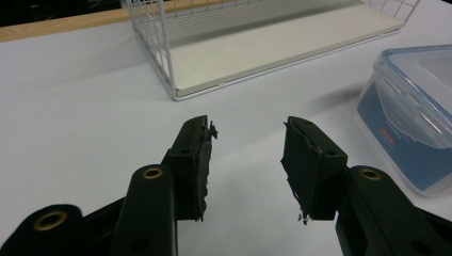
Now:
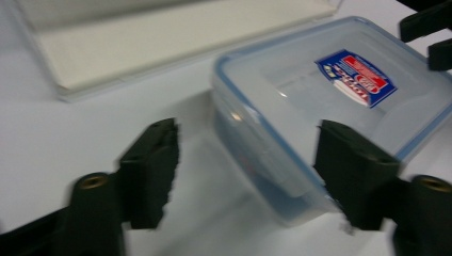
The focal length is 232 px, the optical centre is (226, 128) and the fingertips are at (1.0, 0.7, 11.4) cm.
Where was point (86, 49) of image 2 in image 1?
[194, 62]
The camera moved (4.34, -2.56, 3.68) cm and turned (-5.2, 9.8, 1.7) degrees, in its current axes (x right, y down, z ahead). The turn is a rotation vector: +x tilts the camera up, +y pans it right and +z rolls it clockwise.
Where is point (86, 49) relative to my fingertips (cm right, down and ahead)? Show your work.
In image 1: (194, 62)
Lens distortion: small
Without the rotation = (194, 62) rotated by (5.2, -9.8, -1.7) degrees = (148, 37)
Parallax in x = 148 - 86 = 62 px
Pixels from centre = 148 - 226 = -78 px
Depth = (focal length * move right - pixels from centre * move ahead) / parallax = (232 * 4.34 - (-78) * 3.68) / 62 = (1006.88 - (-287.04)) / 62 = 1293.92 / 62 = 20.9 cm
Right of the camera = (x - centre x) * depth / focal length = (86 - 226) * 20.9 / 232 = -12.6 cm
Down from the camera = (y - centre y) * depth / focal length = (49 - 128) * 20.9 / 232 = -7.1 cm
Offset = (right, down, depth) - fingertips = (-12.6, -7.1, 20.9) - (1.0, 0.7, 11.4) = (-13.6, -7.8, 9.5) cm
Would the fingertips close on that exact spot? no
